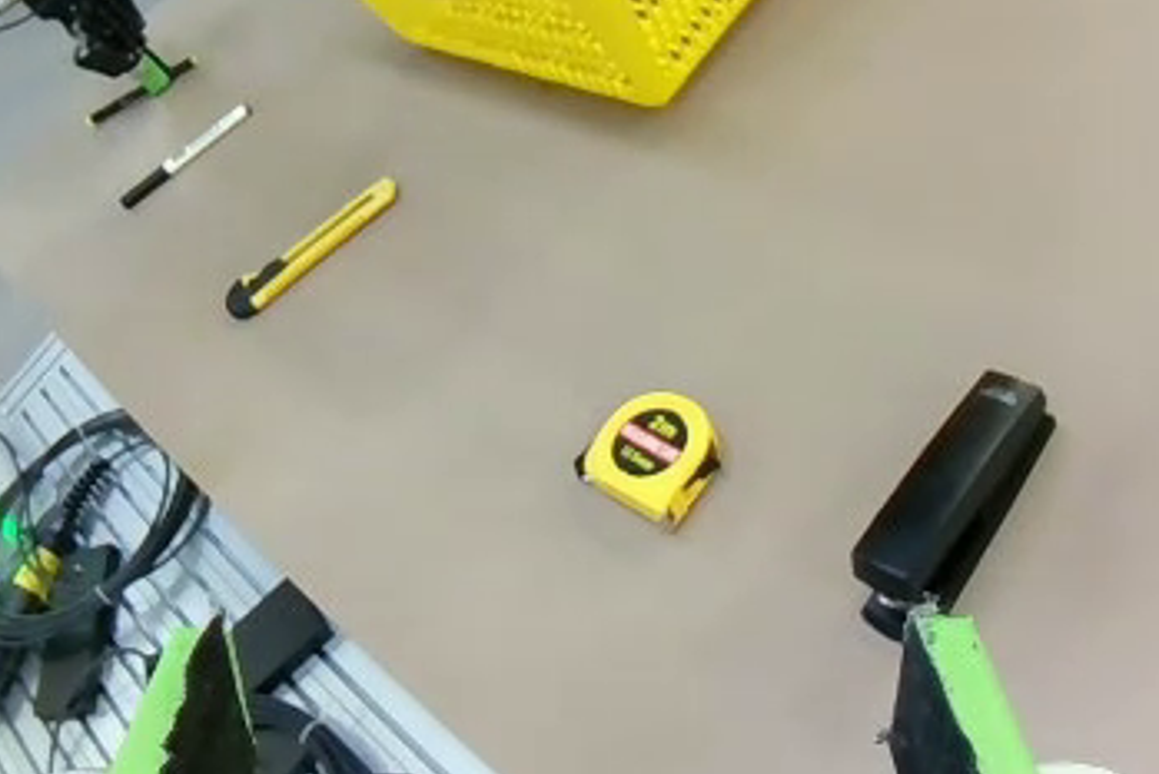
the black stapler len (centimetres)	12
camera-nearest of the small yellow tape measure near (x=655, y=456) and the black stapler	black stapler
